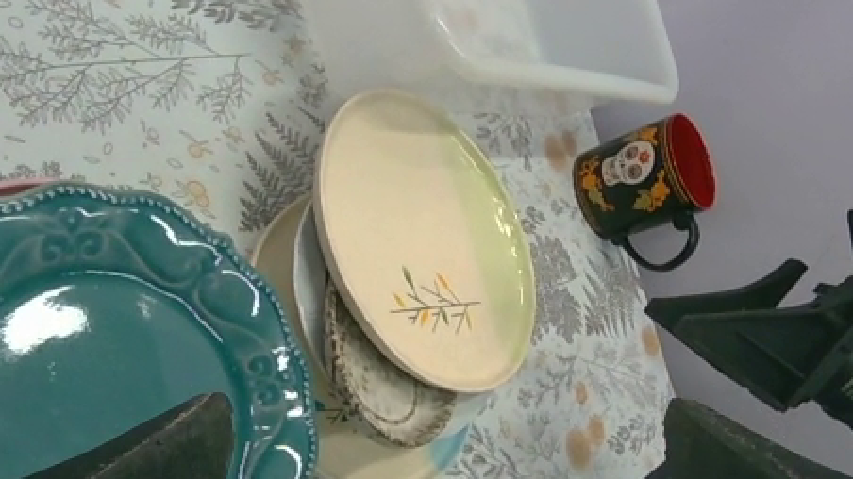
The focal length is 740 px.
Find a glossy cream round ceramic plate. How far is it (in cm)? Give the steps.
Pixel: (419, 229)
Opposite edges: (346, 105), (501, 381)
Size in the image = √((501 − 346)² + (381 − 105)²) = 317 px
Physical size ≈ 20.4 cm
Depth = focal length × physical size / size in the image = 740 × 20.4 / 317 = 47.6 cm
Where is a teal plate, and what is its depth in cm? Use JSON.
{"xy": [59, 313], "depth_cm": 30.3}
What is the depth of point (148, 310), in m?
0.334
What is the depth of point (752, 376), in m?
0.451
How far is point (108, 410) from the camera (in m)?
0.313
